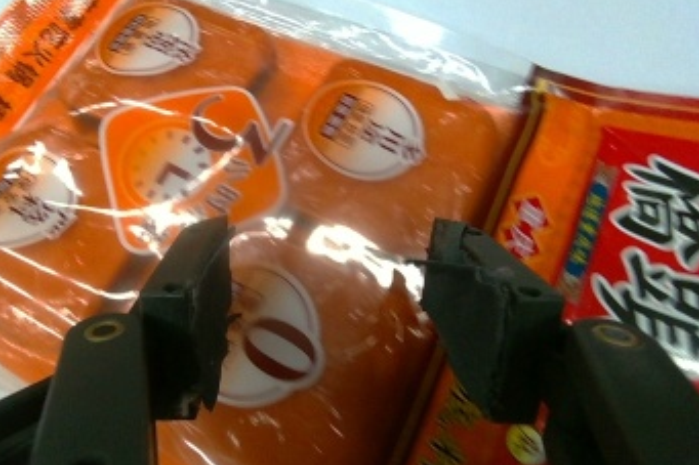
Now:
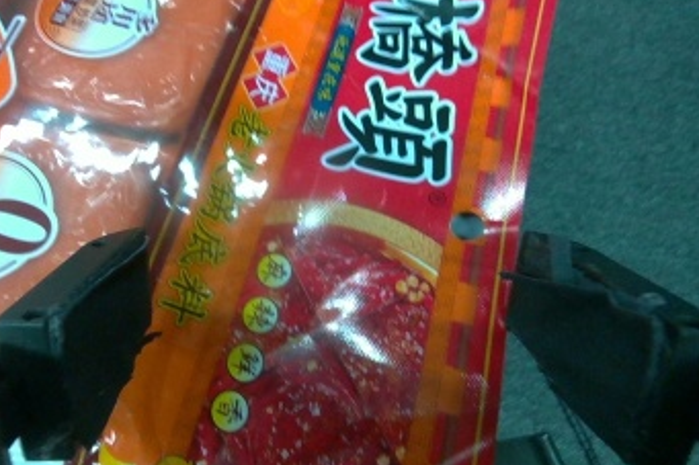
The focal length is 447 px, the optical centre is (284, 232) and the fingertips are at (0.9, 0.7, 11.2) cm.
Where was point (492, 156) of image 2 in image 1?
out of view
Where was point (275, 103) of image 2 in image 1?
[530, 258]
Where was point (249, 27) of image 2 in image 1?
[508, 173]
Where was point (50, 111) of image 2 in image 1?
[316, 227]
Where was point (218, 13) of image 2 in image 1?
[481, 153]
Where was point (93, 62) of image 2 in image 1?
[359, 183]
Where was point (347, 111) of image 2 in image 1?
[603, 280]
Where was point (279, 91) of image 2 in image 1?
[533, 245]
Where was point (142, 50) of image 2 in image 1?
[407, 179]
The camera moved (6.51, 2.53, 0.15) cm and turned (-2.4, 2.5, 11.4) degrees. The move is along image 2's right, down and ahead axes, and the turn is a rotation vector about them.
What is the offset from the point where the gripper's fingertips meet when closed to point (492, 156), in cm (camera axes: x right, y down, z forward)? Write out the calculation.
Same point in image 1: out of view, so can't triangulate
Depth by eye ≈ 11.9 cm
Right of the camera = (x - centre x) × depth / focal length = (492 - 284) × 11.9 / 447 = 5.5 cm
Down from the camera = (y - centre y) × depth / focal length = (156 - 232) × 11.9 / 447 = -2.0 cm
From the fingertips = (right, down, depth) - fingertips = (5.5, -2.0, 11.9) - (0.9, 0.7, 11.2) = (4.6, -2.7, 0.7) cm
Is that point where the fingertips would close? no
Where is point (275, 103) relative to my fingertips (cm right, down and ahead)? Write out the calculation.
Same point in image 1: (530, 258)
Lens distortion: small
Without the rotation = (530, 258) rotated by (2.4, -2.5, -11.4) degrees = (504, 193)
Disparity in x = 504 - 275 = 229 px
Pixels from centre = 504 - 284 = 220 px
Depth = (focal length × move right - pixels from centre × move ahead) / disparity = (447 × 6.51 - 220 × 0.15) / 229 = (2909.97 - 33) / 229 = 2876.97 / 229 = 12.6 cm
Right of the camera = (x - centre x) × depth / focal length = (275 - 284) × 12.6 / 447 = -0.3 cm
Down from the camera = (y - centre y) × depth / focal length = (103 - 232) × 12.6 / 447 = -3.6 cm
From the fingertips = (right, down, depth) - fingertips = (-0.3, -3.6, 12.6) - (0.9, 0.7, 11.2) = (-1.2, -4.3, 1.4) cm
Is that point where the fingertips would close? no
